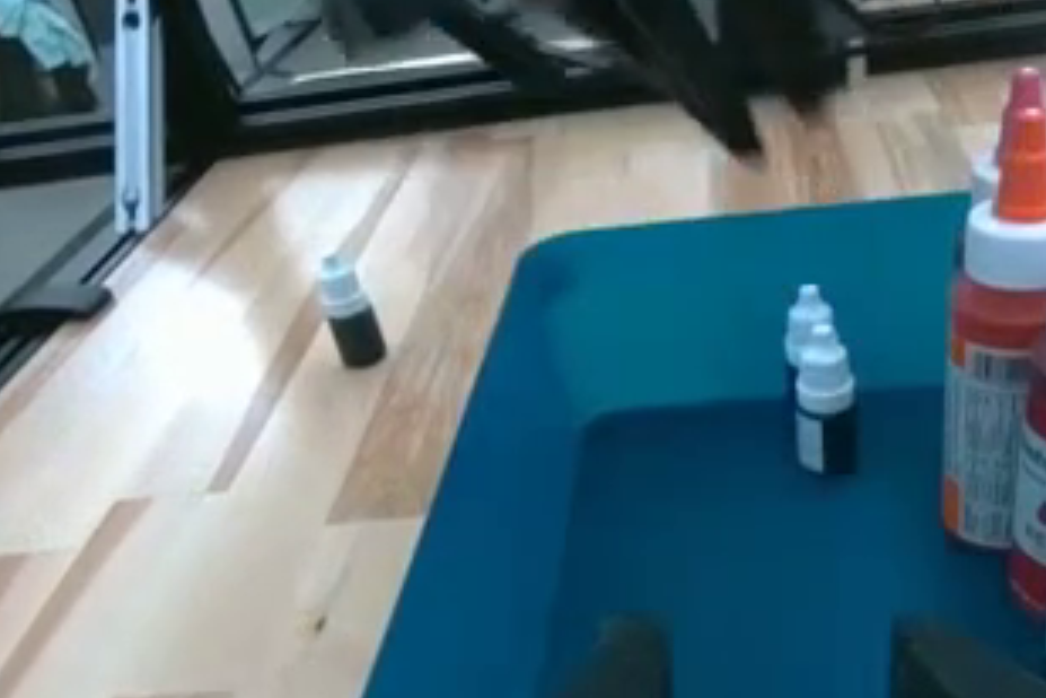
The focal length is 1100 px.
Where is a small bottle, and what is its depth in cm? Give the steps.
Position in the image: (353, 326)
Opposite edges: (327, 260), (369, 364)
Span in pixels = √((369 - 327)² + (364 - 260)²) = 112 px
True span ≈ 4.5 cm
Depth = focal length · true span / span in pixels = 1100 · 4.5 / 112 = 44.2 cm
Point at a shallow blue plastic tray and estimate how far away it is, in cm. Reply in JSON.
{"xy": [631, 506], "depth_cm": 36.0}
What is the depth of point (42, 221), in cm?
72.8
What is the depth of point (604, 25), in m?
0.282
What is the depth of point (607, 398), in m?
0.404
